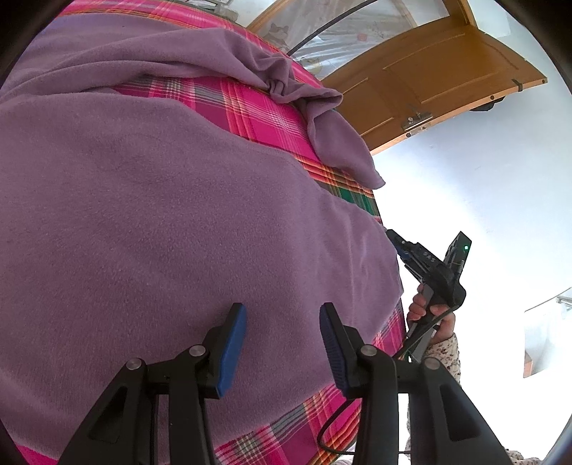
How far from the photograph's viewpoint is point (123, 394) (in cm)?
5.1

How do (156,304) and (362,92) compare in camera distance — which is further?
(362,92)

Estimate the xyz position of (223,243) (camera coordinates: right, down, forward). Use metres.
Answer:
(-0.037, -0.004, 0.132)

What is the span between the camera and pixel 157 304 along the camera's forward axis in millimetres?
95

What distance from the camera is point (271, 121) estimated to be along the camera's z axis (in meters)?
0.23

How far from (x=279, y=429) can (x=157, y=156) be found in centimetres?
20.8

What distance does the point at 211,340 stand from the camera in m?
0.09

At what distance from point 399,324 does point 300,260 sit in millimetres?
280

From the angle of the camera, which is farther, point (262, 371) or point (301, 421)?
point (301, 421)

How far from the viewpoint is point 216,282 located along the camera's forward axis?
0.404ft

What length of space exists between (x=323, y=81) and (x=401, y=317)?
1.92 meters

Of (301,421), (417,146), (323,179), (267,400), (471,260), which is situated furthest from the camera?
(417,146)

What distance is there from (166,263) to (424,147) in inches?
57.94

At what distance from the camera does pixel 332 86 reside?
134.2cm

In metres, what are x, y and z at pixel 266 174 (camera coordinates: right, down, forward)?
(-0.014, -0.062, 0.171)

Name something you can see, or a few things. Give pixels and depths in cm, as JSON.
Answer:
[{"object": "purple fleece garment", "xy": [161, 214], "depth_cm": 10.9}]

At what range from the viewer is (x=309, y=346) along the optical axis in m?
0.14

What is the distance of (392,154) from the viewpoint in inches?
47.34
